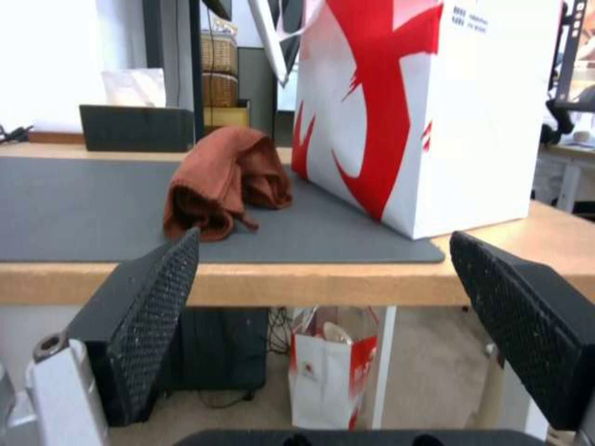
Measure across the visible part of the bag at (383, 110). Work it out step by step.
True span ≈ 31.3 cm
Endpoints: (296, 104), (540, 123)
Span in the image = √((540 - 296)² + (123 - 104)²) = 245 px
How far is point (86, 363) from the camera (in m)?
0.062
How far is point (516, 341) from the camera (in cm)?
8.7
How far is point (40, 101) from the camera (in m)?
0.782
